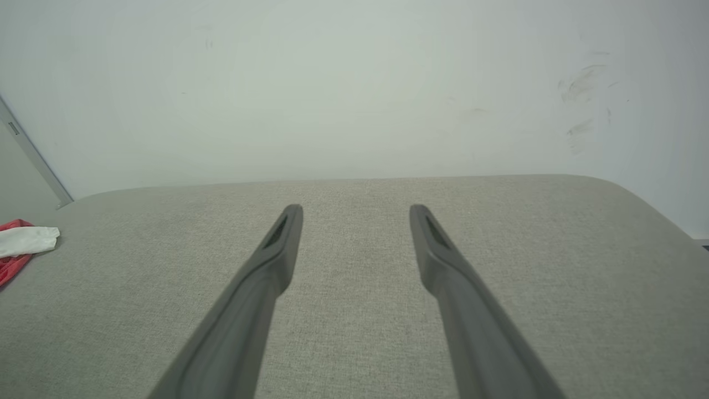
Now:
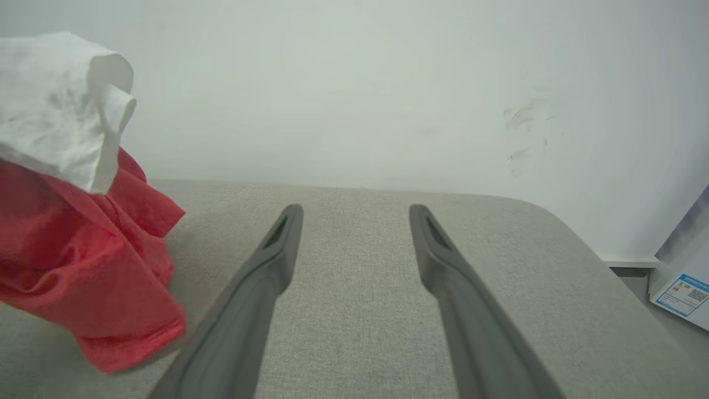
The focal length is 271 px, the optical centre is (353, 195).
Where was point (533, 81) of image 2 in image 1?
[590, 46]
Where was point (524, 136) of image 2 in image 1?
[584, 107]
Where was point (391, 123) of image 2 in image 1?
[435, 109]
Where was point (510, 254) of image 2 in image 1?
[581, 232]
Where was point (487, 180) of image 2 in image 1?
[544, 159]
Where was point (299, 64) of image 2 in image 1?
[339, 62]
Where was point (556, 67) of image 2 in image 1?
[614, 28]
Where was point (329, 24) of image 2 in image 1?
[366, 18]
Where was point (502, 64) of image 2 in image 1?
[552, 32]
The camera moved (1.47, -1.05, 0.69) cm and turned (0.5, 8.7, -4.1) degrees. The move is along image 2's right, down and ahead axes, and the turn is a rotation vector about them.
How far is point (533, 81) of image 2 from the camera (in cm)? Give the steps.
In image 1: (590, 46)
Lens distortion: too large to triangulate
Depth by eye ~ 51.5 cm
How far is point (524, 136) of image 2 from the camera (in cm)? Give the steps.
In image 1: (584, 107)
Lens distortion: too large to triangulate
Depth by eye ~ 56.8 cm
